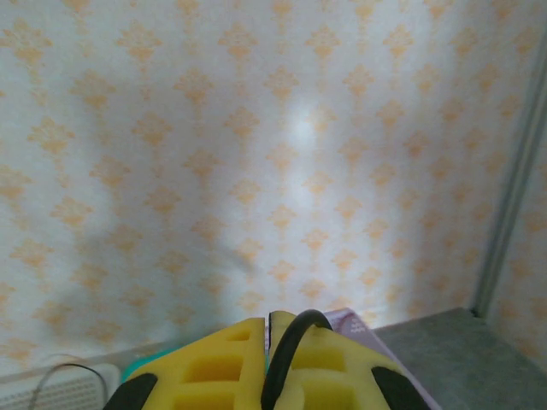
Input: Which sits in front relative to the camera, point [231, 362] or point [386, 158]?
Output: point [231, 362]
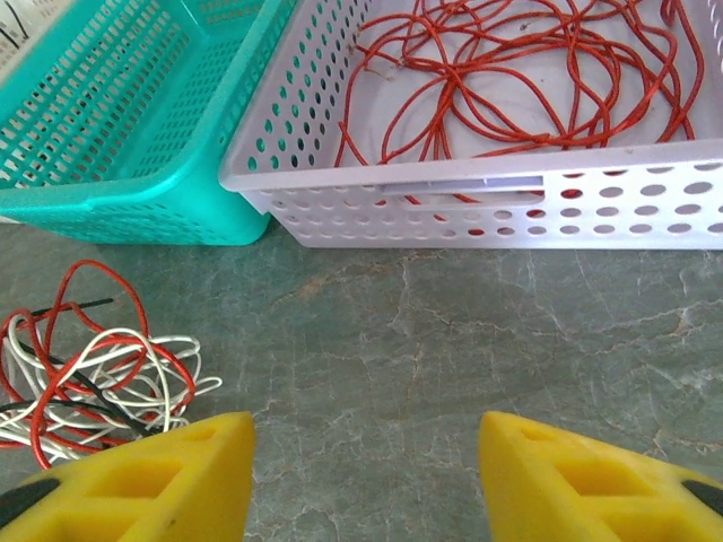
Input: Which sits in front relative to the camera, point [147, 53] or point [223, 224]?
Output: point [223, 224]
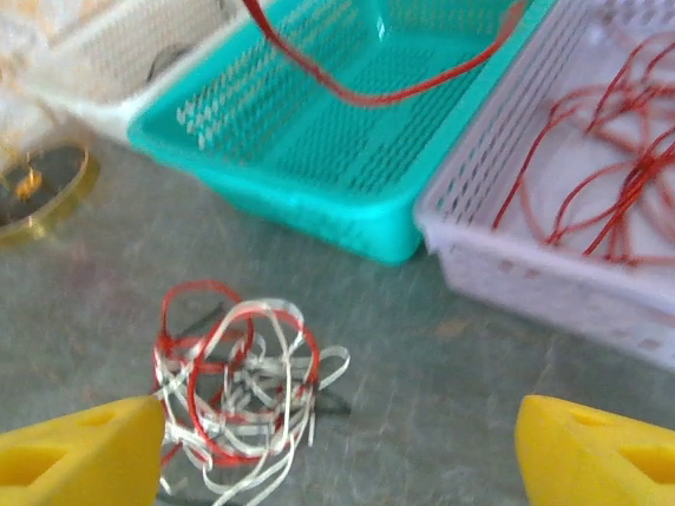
Input: Which sits in front relative to the camera, point [107, 223] or point [259, 389]?
Output: point [259, 389]
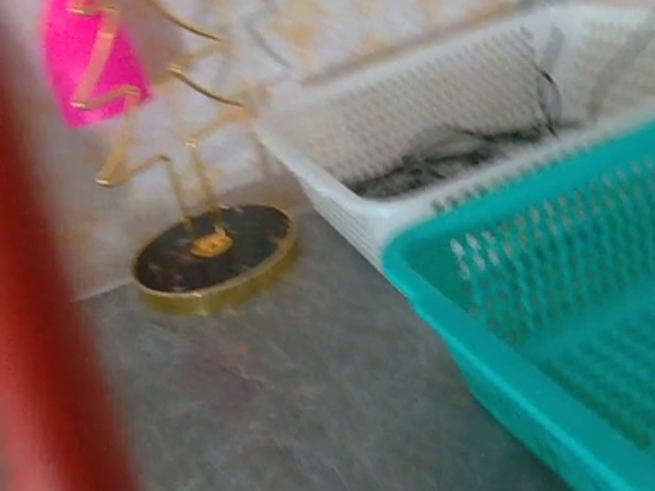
Input: Which sits in front relative to the camera, point [362, 302] or point [411, 70]?
Output: point [362, 302]
